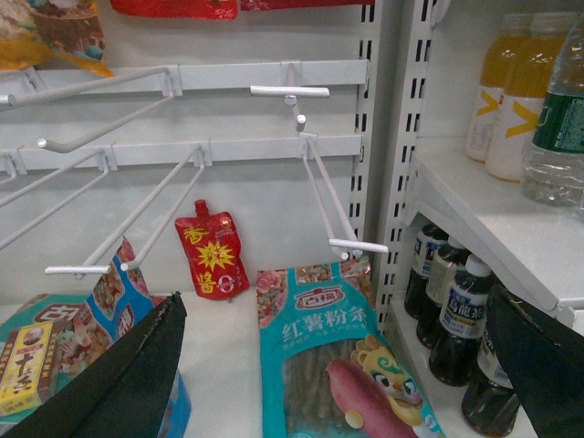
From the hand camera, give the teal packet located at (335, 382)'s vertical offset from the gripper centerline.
down: 306 mm
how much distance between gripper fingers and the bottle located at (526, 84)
430 mm
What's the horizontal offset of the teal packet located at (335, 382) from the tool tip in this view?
right: 33 mm
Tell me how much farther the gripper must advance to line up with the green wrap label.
286 mm
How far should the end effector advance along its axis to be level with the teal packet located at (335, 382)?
205 mm
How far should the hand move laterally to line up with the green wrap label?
right: 251 mm
